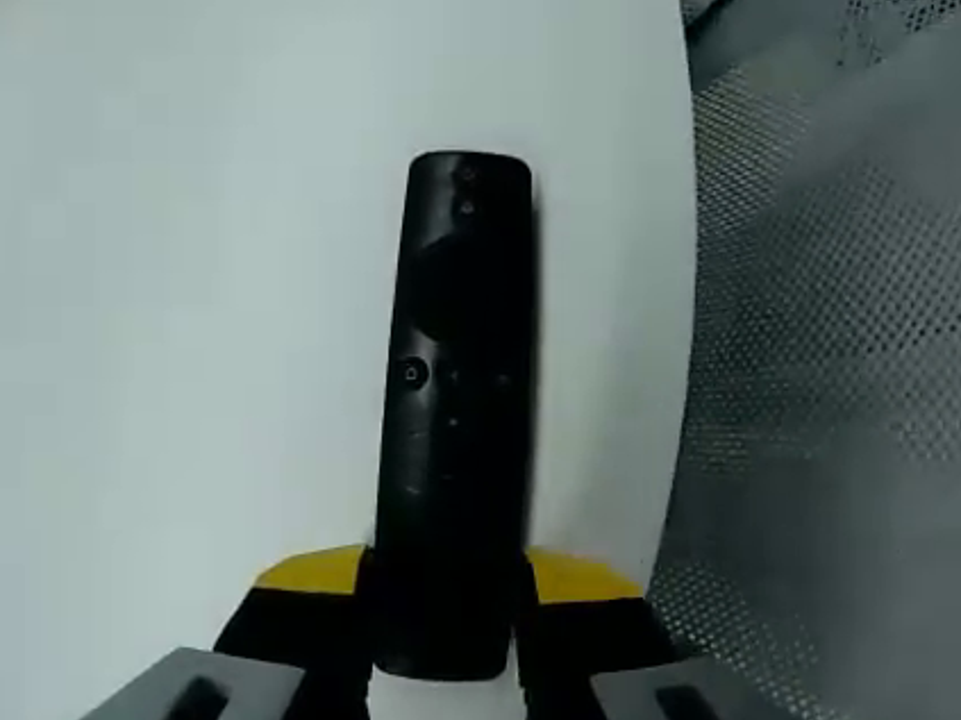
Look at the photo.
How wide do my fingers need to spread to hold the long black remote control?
approx. 3.6cm
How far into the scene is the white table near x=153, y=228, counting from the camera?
approx. 14.7cm
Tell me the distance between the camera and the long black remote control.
approx. 11.2cm
